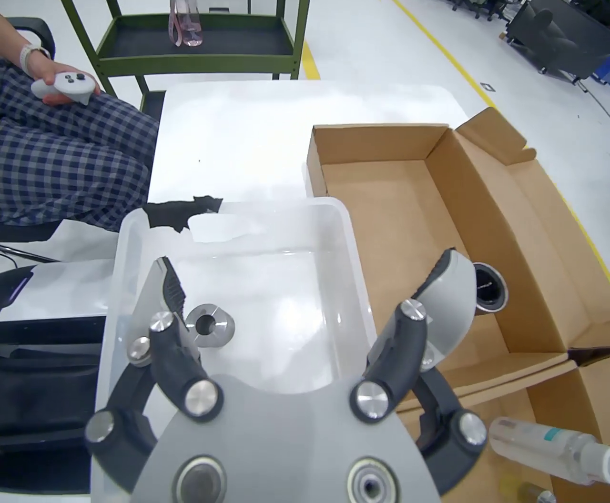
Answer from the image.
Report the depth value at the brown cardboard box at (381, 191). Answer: 34.1 centimetres
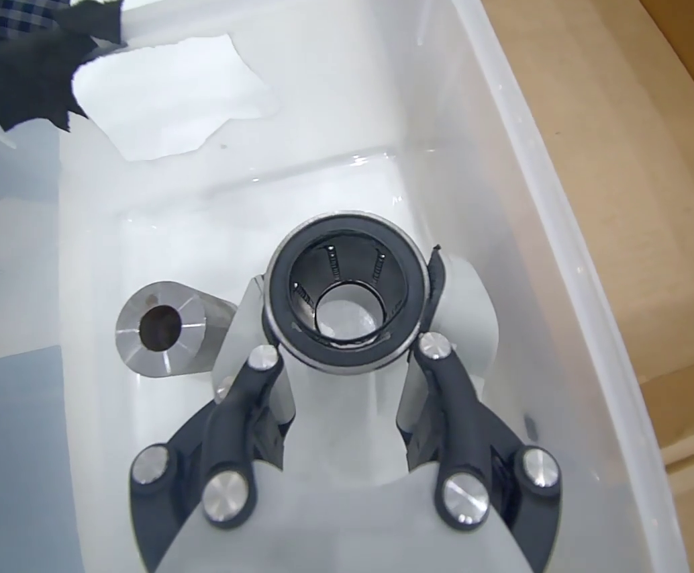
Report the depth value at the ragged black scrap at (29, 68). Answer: 10.4 centimetres
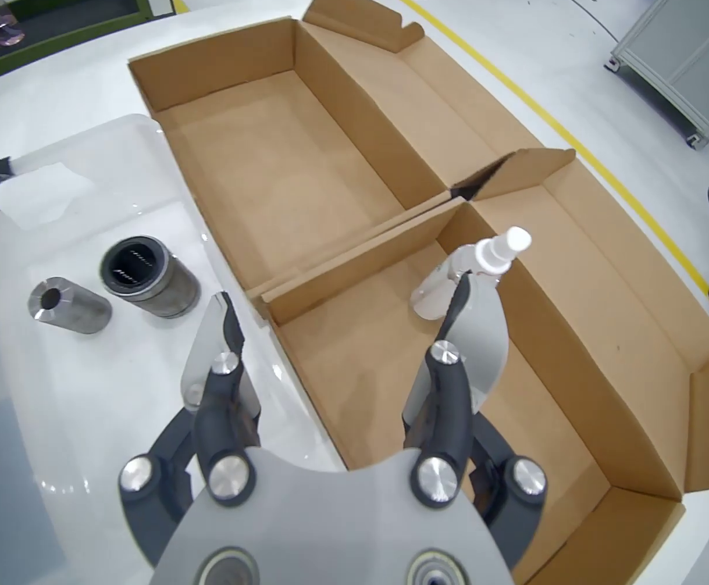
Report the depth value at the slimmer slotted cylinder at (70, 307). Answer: 20.4 centimetres
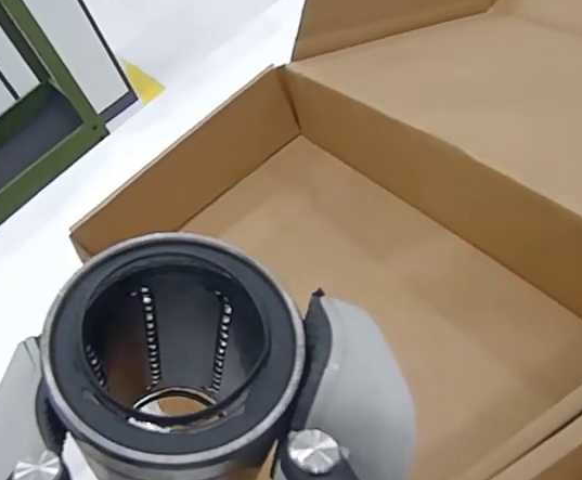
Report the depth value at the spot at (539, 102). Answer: 34.4 centimetres
